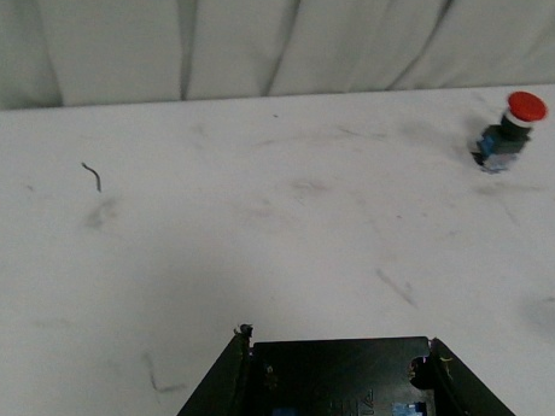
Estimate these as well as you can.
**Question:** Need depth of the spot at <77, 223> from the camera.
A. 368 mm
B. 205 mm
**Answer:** A

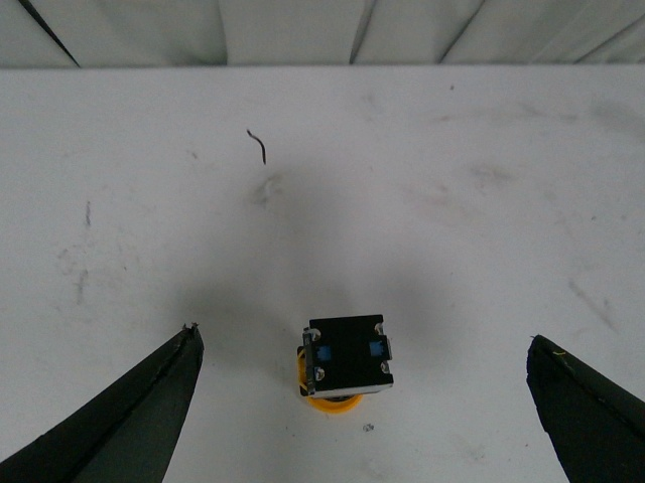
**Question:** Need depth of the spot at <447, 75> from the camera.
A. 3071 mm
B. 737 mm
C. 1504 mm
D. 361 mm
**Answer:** D

